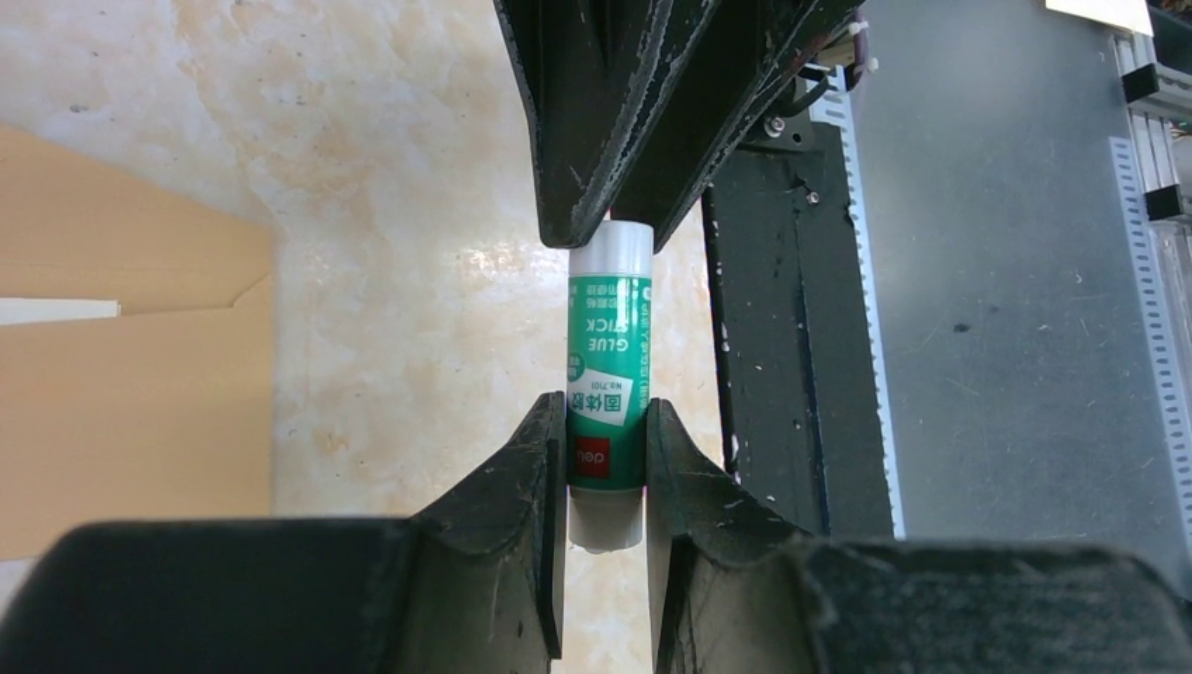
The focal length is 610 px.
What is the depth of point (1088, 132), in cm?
57.0
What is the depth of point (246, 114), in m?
0.27
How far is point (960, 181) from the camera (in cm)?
47.6
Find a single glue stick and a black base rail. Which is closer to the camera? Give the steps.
Single glue stick: pixel (609, 351), depth ~ 13.3 cm
Black base rail: pixel (787, 351), depth ~ 37.9 cm
Depths: 13.3 < 37.9
Answer: single glue stick
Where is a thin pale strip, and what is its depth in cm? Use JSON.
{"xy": [56, 309], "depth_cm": 23.2}
